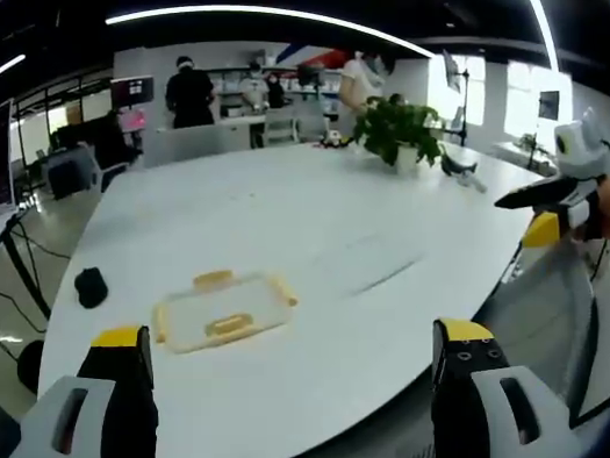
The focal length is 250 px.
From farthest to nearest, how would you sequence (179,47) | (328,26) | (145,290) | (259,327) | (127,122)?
(328,26) > (179,47) > (127,122) > (145,290) > (259,327)

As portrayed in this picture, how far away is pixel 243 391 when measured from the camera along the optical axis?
22.2 cm

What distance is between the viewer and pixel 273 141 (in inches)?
118.99

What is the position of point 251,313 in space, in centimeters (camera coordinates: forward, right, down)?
(32.3, -7.3, 11.8)

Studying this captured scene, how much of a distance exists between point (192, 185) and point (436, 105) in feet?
18.95

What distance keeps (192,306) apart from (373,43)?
21.400ft

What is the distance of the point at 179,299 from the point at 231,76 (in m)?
5.27

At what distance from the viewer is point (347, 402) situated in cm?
21.3

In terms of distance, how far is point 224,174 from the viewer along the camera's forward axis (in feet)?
2.81

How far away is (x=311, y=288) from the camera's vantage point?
0.37 m

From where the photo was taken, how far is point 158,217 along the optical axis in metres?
0.56

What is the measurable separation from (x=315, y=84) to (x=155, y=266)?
4336mm

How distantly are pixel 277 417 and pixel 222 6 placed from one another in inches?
167.74

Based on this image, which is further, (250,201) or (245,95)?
(245,95)

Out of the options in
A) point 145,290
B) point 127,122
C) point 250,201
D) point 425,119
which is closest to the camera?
point 145,290

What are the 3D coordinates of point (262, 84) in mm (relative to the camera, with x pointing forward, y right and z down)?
(4149, -811, -2797)

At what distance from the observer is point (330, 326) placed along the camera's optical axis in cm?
30.9

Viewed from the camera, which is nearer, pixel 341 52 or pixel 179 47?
pixel 179 47

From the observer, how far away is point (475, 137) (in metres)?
4.21

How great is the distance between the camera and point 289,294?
1.177 feet

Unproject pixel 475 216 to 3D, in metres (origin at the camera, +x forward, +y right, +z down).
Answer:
(0.589, 0.495, -0.026)

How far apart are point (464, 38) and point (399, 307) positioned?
19.175 ft
